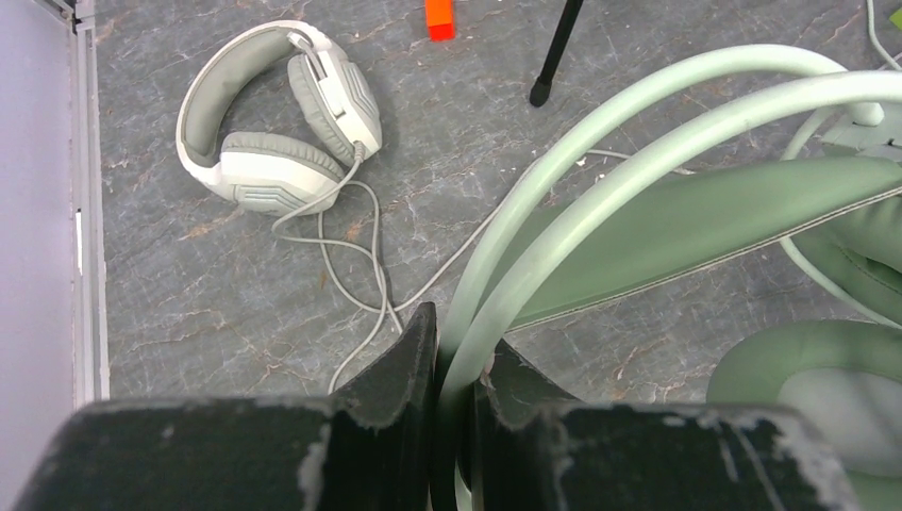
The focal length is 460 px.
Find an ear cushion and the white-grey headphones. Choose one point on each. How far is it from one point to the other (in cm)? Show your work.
Ear cushion: pixel (270, 144), depth ≈ 37.2 cm
White-grey headphones: pixel (270, 172), depth ≈ 37.0 cm
Difference in the image plane ≈ 2.4 cm
Depth difference = 37.2 − 37.0 = 0.2 cm
Distance = √(difference in the image plane² + depth difference²) = √(2.4² + 0.2²) = 2.4 cm
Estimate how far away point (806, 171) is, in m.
0.104
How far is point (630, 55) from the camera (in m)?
0.459
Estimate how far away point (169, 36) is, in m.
0.521
